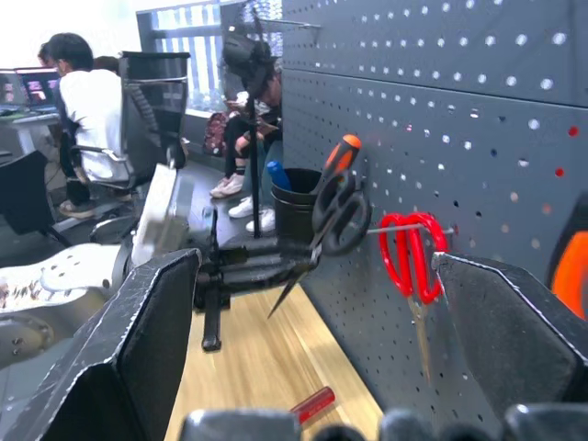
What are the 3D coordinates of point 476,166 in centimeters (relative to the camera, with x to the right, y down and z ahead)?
(13.4, -3.8, 25.8)

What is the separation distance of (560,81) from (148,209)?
0.860 ft

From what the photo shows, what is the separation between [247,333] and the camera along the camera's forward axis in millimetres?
584

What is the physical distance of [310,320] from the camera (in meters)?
0.608

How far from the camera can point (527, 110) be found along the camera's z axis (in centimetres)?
21.5

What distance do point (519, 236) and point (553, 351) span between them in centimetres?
19.9

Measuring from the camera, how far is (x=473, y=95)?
25.1cm

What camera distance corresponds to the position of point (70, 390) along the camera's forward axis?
0.177 feet

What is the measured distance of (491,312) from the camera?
79 millimetres

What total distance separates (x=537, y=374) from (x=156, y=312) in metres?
0.072

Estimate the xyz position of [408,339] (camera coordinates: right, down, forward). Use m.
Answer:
(0.121, 0.121, 0.367)

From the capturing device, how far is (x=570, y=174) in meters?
0.196

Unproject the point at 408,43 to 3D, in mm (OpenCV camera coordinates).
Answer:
(102, -152, 310)

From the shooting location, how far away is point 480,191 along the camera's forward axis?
0.257 metres

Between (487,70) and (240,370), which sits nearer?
(487,70)

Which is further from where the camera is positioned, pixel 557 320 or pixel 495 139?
pixel 495 139

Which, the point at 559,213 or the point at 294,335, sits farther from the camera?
the point at 294,335

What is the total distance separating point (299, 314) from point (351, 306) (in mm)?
157

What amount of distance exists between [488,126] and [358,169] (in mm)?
182

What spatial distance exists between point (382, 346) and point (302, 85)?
0.389 metres

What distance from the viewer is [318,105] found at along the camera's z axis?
1.679 ft

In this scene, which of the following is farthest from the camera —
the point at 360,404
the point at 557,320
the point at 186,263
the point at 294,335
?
the point at 294,335

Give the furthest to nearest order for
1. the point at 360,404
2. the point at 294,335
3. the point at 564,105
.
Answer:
the point at 294,335, the point at 360,404, the point at 564,105
